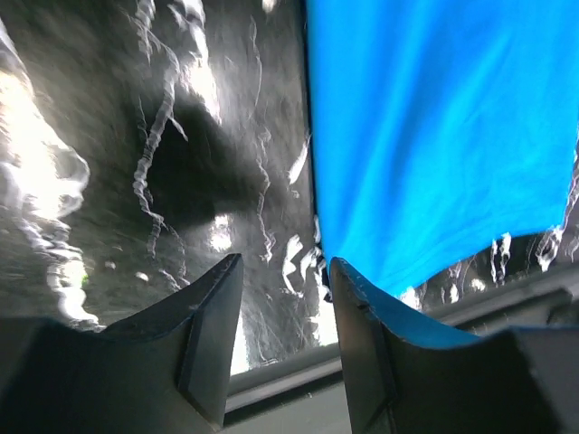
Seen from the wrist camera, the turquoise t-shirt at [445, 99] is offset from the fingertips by 0.081 metres to the right.
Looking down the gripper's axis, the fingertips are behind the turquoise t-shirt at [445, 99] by 0.083 metres.
